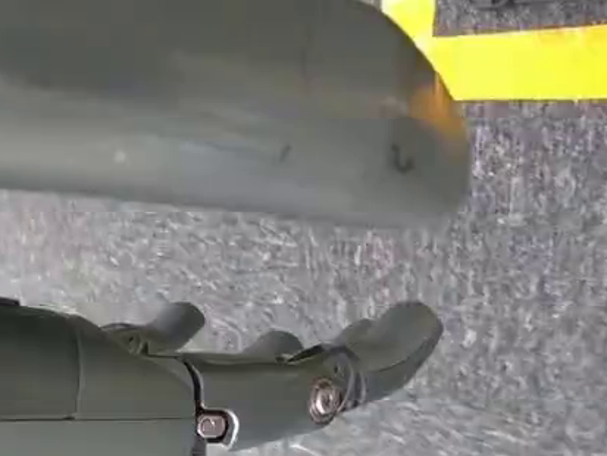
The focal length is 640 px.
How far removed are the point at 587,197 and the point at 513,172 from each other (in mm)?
65

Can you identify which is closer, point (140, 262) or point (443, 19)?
point (443, 19)

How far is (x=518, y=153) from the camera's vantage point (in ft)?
1.88

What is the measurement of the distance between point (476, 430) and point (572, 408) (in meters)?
0.09

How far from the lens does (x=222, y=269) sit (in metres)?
0.80

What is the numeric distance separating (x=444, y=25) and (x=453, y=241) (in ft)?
0.67

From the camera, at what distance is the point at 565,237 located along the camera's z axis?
0.55 m

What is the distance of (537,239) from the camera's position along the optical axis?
0.57 metres

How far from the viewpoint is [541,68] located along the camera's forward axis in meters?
0.56

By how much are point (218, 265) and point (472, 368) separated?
0.35m

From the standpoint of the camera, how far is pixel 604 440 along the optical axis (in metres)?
0.54

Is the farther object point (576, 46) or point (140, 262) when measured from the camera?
point (140, 262)

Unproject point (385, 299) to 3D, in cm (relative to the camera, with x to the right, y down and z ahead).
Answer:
(8.4, 7.4, 65.9)

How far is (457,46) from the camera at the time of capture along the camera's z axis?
0.61 m

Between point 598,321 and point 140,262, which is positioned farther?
point 140,262

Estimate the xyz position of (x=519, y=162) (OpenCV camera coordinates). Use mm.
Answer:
(189, -57, 574)

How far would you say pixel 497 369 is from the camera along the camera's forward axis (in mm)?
591

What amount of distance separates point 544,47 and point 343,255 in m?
0.28

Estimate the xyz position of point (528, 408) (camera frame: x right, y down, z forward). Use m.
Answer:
(0.202, 0.163, 0.577)

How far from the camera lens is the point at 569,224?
55.0cm

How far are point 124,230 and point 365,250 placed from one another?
41.4cm
